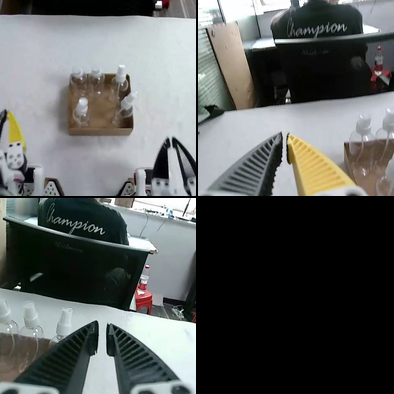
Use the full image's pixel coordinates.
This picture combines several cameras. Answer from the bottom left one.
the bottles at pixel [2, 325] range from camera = 35.2 centimetres
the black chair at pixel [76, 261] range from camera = 76.1 centimetres
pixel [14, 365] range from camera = 40.4 centimetres
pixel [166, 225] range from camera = 221.0 centimetres
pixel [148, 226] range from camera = 222.8 centimetres
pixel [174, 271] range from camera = 238.0 centimetres
